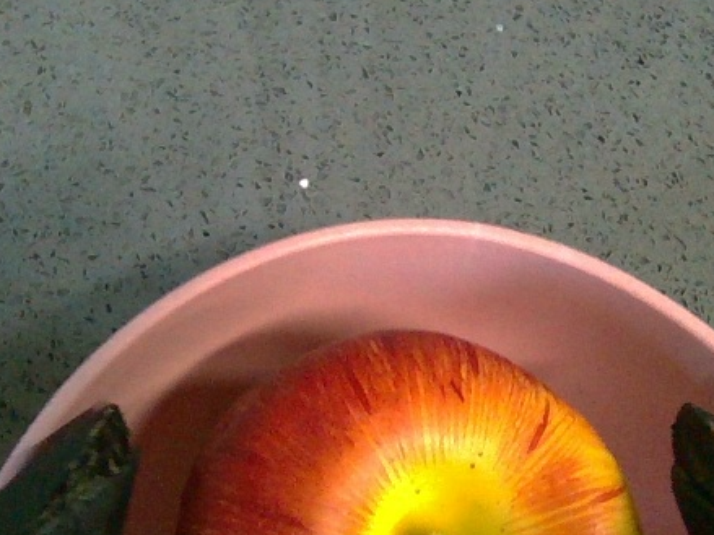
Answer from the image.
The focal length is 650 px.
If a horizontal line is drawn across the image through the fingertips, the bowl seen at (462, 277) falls above it.
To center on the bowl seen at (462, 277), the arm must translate right.
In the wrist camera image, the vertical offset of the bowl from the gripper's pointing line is 11 mm up.
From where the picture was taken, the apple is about 85 mm away.
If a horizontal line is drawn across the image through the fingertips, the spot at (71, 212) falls above it.
